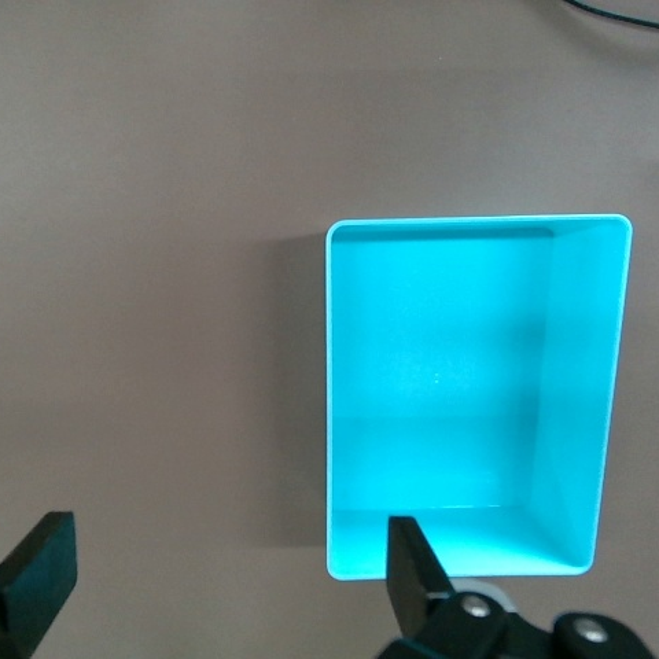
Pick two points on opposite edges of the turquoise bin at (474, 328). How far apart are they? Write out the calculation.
Physical size ~ 25.2 cm
Edges: (327, 397), (611, 397)
Size in pixels = 611 - 327 = 284 px
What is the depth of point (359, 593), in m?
0.596
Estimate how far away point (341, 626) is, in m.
0.606
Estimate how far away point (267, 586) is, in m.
0.595
